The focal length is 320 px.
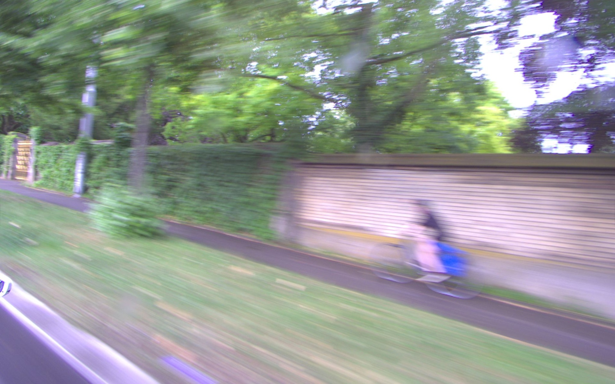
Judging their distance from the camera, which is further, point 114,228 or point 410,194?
point 410,194

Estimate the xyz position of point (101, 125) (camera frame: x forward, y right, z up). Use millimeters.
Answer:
(16207, -10622, 3728)

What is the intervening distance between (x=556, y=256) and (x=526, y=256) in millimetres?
444

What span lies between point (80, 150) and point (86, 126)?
1.08 metres

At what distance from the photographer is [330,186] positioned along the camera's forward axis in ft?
26.3

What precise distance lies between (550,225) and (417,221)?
2.30 m

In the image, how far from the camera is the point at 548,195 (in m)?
5.68

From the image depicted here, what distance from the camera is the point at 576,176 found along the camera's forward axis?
550cm

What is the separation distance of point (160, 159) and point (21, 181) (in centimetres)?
1388

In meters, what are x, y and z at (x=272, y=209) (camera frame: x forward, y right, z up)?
(8.70, -1.01, -0.24)

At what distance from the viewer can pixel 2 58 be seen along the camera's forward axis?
7.79 m

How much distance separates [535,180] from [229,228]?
7494 mm

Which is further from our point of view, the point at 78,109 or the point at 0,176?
the point at 0,176

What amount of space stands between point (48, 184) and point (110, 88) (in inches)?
466

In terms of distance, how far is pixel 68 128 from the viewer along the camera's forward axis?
617 inches

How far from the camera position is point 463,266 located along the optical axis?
17.1 ft

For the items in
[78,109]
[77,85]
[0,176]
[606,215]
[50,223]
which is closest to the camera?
[606,215]

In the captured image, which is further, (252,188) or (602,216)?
(252,188)

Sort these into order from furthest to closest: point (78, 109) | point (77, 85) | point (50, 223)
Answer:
point (78, 109) → point (77, 85) → point (50, 223)

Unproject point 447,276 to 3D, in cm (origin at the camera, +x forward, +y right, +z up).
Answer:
(553, 242, -129)

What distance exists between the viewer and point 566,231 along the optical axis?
5514mm

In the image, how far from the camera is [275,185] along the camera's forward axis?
883cm

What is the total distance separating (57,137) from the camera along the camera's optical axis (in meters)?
16.2
